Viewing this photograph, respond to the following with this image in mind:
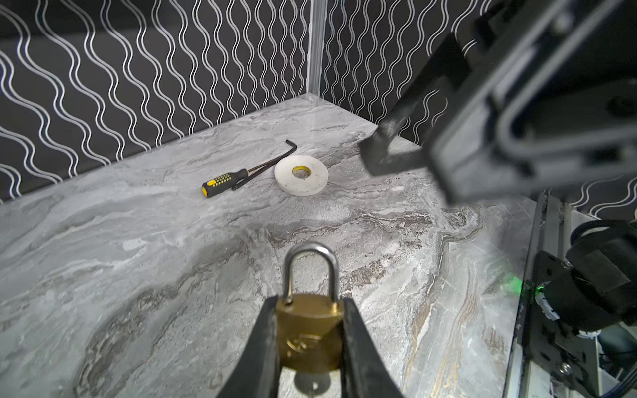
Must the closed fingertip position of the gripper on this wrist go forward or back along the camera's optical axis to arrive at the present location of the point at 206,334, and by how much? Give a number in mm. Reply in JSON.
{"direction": "forward", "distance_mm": 181}

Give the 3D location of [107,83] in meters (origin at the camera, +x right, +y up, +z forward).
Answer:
(-0.409, 0.191, 0.443)

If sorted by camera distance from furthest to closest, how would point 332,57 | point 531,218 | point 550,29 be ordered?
point 332,57 → point 531,218 → point 550,29

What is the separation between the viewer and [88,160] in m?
0.47

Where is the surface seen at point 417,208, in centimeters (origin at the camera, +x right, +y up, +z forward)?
(21.4, -4.3, 45.6)

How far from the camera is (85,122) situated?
44.4cm

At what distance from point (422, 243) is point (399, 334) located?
156 mm

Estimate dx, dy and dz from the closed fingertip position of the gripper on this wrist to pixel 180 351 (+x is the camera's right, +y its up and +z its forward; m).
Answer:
(-0.155, -0.131, 0.168)

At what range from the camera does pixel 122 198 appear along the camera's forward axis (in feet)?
1.34

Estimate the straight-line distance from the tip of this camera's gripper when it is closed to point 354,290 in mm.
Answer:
260

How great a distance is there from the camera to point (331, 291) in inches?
3.41

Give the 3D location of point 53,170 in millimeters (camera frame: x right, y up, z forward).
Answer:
(-512, 27, 439)

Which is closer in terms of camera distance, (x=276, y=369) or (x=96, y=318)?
(x=276, y=369)

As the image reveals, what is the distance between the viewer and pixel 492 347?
11.48 inches

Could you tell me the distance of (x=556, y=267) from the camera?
369mm

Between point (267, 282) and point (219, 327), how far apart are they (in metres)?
0.08

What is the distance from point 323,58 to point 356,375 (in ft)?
2.85

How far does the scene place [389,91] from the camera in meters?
0.67

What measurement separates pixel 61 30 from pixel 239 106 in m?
0.37

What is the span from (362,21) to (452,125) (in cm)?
73.6

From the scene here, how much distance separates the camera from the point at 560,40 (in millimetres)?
40

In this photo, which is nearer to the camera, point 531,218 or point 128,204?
point 128,204

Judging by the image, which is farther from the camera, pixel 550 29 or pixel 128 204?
pixel 128 204

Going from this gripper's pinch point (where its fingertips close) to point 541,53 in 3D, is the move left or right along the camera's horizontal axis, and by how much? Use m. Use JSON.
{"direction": "right", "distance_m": 0.043}

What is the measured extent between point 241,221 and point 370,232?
23.4cm

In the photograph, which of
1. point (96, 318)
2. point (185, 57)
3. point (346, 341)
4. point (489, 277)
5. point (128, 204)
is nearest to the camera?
point (346, 341)

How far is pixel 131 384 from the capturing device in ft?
0.78
